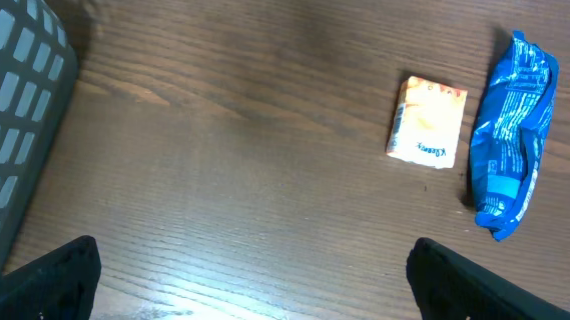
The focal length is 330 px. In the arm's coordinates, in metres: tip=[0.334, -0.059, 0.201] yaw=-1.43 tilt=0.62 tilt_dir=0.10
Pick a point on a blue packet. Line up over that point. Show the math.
Blue packet: at (517, 105)
Going straight down, the gripper lands at: (243, 214)
Gap right in the image ≈ 0.253 m
Gap up in the image ≈ 0.104 m
Image right, in the arm's axes = (cos(yaw), sin(yaw)) = (cos(-1.43), sin(-1.43)) = (0.140, -0.990)
Image up, in the arm's axes = (-sin(yaw), cos(yaw)) = (0.990, 0.140)
Move = gap right * image right + gap up * image up = 0.253 * (0.140, -0.990) + 0.104 * (0.990, 0.140) = (0.138, -0.236) m
Goal = tip + move = (0.334, -0.059) + (0.138, -0.236) = (0.472, -0.295) m
Length of the move = sqrt(0.138^2 + (-0.236)^2) = 0.273 m
Lined up before moving (within 0.02 m)? 0.273 >= 0.02, so no
